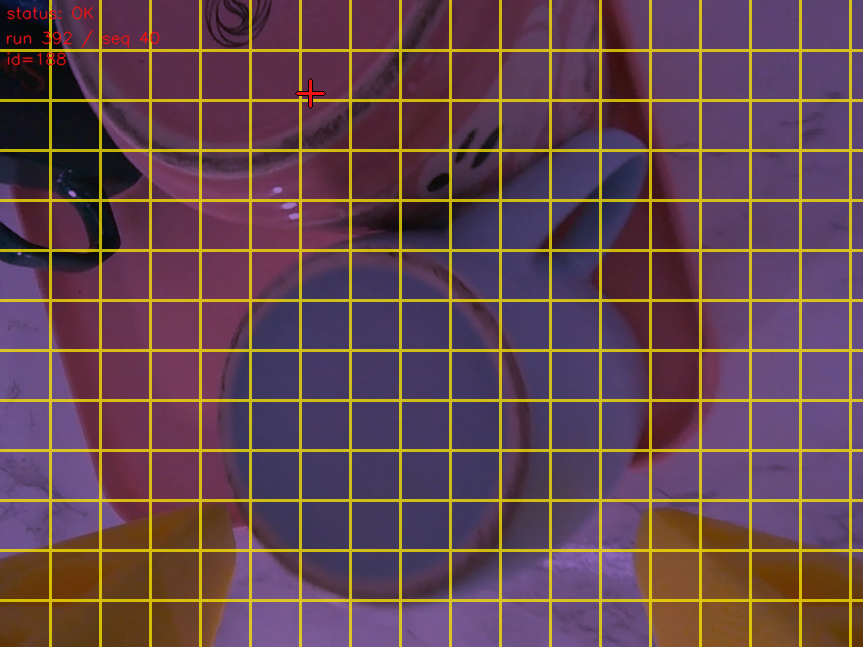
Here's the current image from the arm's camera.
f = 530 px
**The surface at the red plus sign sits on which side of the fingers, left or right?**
left

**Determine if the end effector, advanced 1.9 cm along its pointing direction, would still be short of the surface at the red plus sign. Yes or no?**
No.

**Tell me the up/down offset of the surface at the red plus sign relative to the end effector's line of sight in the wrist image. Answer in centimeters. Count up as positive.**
+7.1

